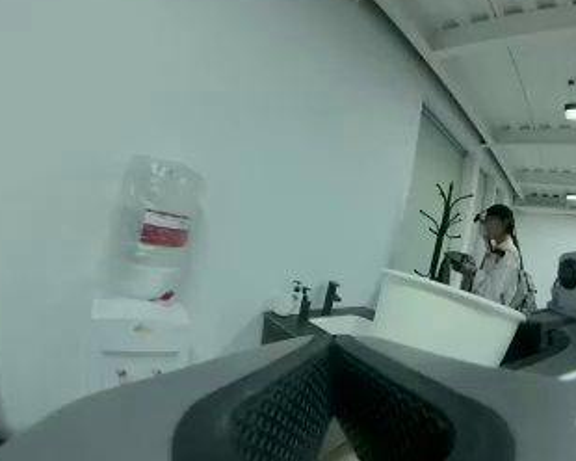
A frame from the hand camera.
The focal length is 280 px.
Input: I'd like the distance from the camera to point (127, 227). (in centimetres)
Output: 80.1 centimetres.
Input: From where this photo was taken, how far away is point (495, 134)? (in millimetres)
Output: 3105 millimetres.
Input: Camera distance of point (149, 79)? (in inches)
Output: 36.4 inches.
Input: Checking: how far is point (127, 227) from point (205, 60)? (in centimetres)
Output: 73.4 centimetres.
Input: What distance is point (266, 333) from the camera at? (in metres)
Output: 1.383 metres.
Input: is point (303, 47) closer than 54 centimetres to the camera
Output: Nope.
